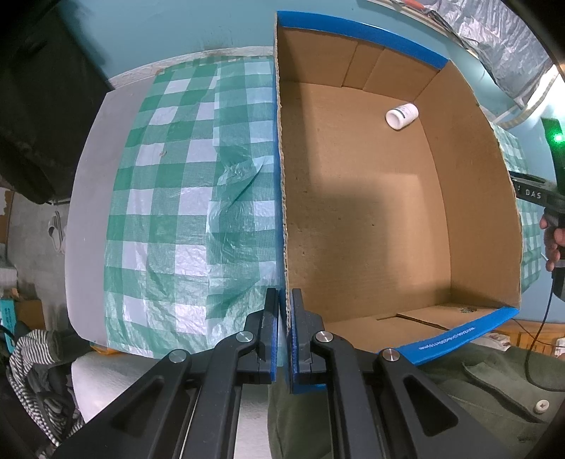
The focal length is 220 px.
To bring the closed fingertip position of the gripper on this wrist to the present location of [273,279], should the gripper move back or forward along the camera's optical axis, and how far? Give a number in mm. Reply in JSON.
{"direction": "forward", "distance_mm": 70}

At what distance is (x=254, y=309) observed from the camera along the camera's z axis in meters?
0.196

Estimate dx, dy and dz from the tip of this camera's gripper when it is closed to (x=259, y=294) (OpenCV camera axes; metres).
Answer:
(-0.020, 0.019, 0.068)

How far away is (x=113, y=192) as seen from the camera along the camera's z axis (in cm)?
20.3

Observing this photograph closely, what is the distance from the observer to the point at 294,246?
0.207 meters

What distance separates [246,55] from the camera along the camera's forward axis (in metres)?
0.241

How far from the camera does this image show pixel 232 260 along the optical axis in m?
0.201

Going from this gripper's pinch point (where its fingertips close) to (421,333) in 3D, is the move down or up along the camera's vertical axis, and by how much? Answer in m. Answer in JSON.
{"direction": "down", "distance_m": 0.042}

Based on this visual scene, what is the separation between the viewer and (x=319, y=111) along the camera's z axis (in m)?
0.231

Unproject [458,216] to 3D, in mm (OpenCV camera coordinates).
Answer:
(218, -26, 200)

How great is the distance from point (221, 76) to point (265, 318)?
1.006 feet

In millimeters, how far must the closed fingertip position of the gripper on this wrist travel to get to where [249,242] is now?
85

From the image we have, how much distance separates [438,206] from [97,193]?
0.440 m

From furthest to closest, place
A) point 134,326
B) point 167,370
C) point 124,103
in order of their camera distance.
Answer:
point 124,103 → point 134,326 → point 167,370

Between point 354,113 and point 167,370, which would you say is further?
point 354,113

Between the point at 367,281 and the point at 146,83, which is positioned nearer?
the point at 367,281

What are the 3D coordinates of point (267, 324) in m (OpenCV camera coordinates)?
(-0.006, 0.038, 0.090)

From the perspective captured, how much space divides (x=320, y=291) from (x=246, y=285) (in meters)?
0.071

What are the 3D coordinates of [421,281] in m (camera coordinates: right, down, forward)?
(0.161, 0.051, 0.209)

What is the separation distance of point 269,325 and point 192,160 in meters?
0.197

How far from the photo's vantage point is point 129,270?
0.633 ft

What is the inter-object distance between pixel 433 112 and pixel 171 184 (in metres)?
0.348

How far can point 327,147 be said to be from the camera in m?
0.224

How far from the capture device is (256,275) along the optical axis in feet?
0.658

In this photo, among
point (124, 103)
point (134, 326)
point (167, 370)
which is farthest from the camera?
point (124, 103)

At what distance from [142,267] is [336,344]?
20.7 cm

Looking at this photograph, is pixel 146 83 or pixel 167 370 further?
pixel 146 83
